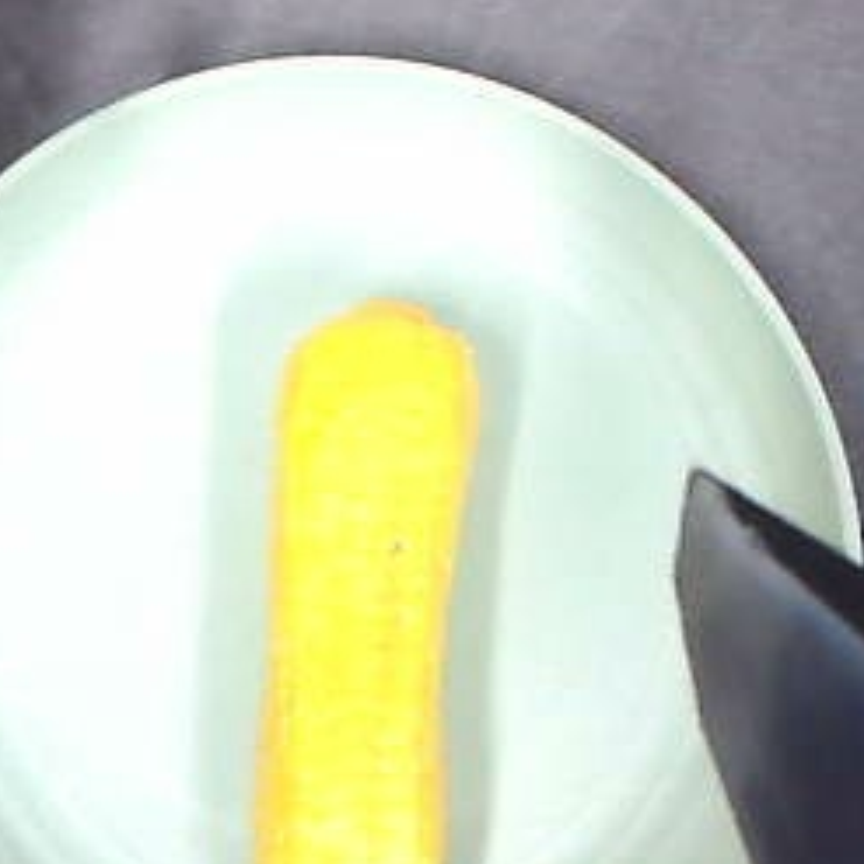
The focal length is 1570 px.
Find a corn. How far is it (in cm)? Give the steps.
Pixel: (362, 599)
Endpoints: (268, 623), (446, 637)
Size in pixels = √((446 - 268)² + (637 - 623)²) = 179 px
Real size ≈ 3.2 cm
Depth = focal length · real size / size in pixels = 1570 · 3.2 / 179 = 28.1 cm
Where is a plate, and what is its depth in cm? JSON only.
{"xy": [50, 498], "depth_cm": 32.6}
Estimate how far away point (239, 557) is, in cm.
32.1
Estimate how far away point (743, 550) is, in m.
0.115
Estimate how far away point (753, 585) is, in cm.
11.3
